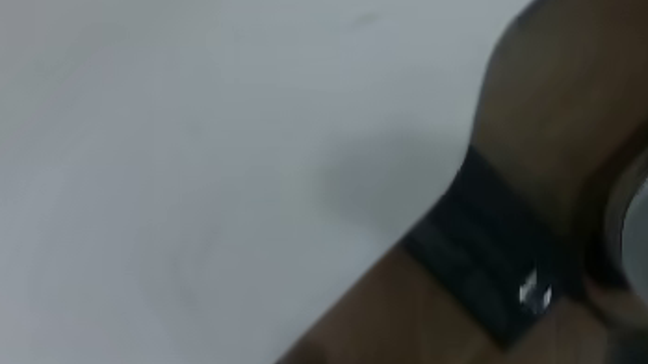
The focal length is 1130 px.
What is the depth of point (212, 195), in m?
0.381
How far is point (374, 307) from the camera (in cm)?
119.4
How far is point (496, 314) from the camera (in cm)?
114.8
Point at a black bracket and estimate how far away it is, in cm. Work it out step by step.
Pixel: (485, 247)
Opposite edges: (451, 294), (535, 213)
Span in the image = √((535 − 451)² + (294 − 213)²) = 117 px
Physical span ≈ 11.9 cm
Distance from the camera = focal length × physical span ÷ span in the image = 1130 × 11.9 ÷ 117 = 114.9 cm
